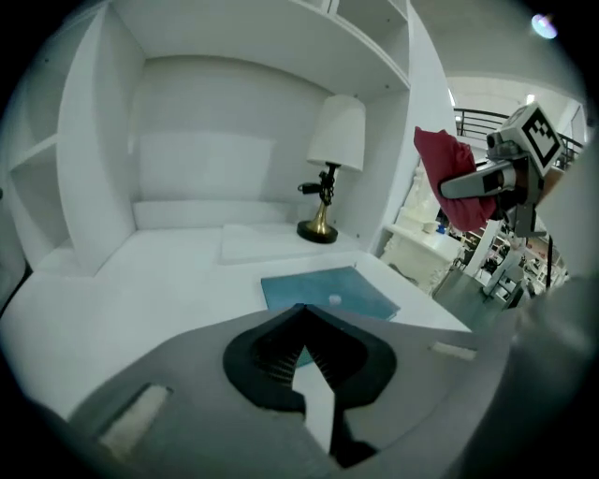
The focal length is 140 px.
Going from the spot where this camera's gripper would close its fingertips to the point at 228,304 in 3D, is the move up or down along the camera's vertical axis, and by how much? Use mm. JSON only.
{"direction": "down", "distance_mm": 45}

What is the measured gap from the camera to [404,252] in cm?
79.6

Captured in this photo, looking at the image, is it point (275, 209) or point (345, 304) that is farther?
point (275, 209)

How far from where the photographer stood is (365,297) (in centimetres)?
23.4

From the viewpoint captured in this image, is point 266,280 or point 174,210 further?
point 174,210

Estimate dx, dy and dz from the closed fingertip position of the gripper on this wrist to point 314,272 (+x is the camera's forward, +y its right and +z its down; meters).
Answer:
(0.170, 0.017, 0.018)

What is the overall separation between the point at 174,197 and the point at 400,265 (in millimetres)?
1186

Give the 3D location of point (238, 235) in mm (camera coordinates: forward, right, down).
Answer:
(349, -164, -6)

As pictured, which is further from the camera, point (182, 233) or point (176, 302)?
point (182, 233)

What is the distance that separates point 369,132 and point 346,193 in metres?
0.220

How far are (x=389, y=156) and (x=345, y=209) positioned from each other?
227 mm

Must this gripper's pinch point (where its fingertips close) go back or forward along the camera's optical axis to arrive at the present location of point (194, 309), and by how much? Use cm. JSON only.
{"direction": "forward", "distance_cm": 4.7}

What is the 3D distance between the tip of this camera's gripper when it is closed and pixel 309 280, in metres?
0.148

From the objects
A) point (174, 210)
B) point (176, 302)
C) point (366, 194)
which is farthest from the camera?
point (366, 194)

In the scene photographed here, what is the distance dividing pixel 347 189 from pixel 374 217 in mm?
150

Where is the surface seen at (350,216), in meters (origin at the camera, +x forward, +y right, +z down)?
(0.482, 0.173, -0.074)

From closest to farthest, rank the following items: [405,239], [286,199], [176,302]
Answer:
[176,302] < [286,199] < [405,239]

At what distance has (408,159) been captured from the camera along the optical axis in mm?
680

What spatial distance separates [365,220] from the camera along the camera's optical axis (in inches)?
16.88

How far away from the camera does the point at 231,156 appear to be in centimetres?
35.3

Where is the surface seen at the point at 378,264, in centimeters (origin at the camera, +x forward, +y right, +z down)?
(37.4, 22.2, 7.7)

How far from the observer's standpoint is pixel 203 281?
207 millimetres

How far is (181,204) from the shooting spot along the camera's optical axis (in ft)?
1.050

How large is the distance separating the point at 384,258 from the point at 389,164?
78.7cm

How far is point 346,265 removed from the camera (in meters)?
0.344

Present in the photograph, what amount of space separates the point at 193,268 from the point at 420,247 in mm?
1035

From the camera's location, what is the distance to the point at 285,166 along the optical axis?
440 millimetres
